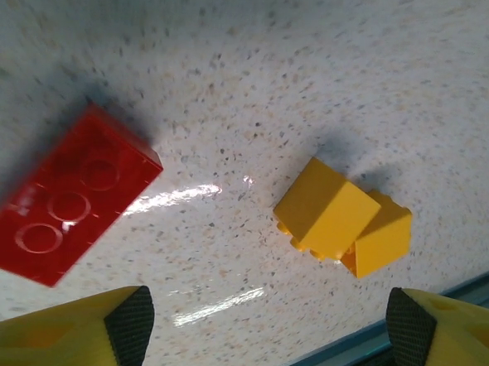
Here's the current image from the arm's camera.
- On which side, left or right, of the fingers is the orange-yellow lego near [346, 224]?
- Right
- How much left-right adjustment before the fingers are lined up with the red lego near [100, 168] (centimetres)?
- Left 6.0 centimetres
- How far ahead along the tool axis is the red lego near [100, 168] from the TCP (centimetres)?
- Around 3.5 centimetres
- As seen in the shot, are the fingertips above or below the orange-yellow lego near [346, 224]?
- Below
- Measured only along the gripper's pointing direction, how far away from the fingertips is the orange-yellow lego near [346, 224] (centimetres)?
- Around 7.0 centimetres
